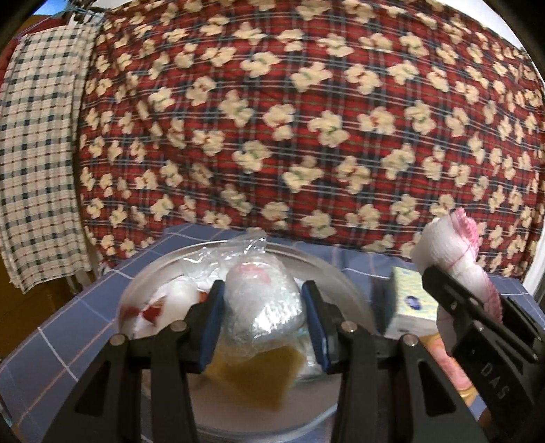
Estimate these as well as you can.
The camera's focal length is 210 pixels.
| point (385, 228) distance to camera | 0.433 m |
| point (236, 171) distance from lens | 0.445 m |
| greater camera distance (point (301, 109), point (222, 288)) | Point (301, 109) |
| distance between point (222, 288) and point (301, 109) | 0.382 m |
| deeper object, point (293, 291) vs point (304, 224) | Point (304, 224) |
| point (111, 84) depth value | 0.435 m |
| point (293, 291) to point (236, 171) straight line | 0.378 m |
